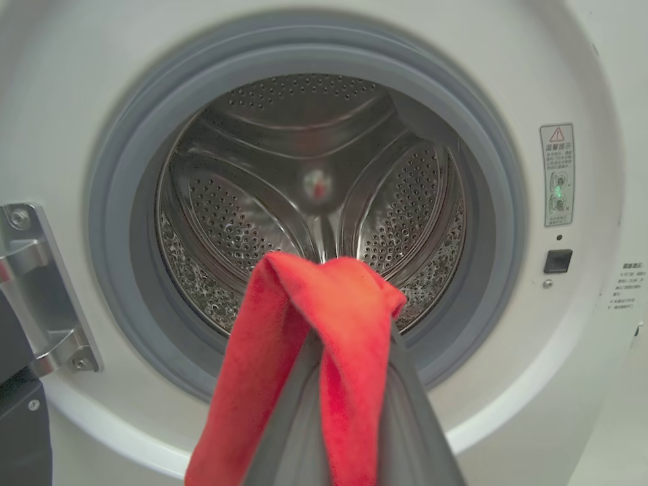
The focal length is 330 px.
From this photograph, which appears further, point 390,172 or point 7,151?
point 390,172

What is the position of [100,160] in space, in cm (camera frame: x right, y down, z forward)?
(-14.3, -5.3, 22.8)

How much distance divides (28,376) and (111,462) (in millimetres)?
121

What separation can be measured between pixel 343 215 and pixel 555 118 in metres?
0.417

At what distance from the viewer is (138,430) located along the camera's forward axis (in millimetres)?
308

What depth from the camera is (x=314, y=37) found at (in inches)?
8.02

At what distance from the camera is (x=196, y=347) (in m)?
0.305

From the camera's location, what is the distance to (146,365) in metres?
0.287

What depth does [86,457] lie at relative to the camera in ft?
0.968

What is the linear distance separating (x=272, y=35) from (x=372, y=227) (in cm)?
43.9

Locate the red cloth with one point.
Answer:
(326, 337)

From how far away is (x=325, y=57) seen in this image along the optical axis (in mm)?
205

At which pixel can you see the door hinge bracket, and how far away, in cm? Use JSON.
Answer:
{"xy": [42, 291], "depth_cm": 25.1}

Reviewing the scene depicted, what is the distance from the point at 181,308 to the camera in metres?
0.321

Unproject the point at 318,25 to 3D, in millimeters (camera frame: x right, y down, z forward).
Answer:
(-3, -128, 200)

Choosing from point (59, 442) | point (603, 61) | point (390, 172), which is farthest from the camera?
point (390, 172)

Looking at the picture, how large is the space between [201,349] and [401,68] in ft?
0.920

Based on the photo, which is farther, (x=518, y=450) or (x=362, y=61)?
(x=518, y=450)

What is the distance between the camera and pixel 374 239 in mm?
619
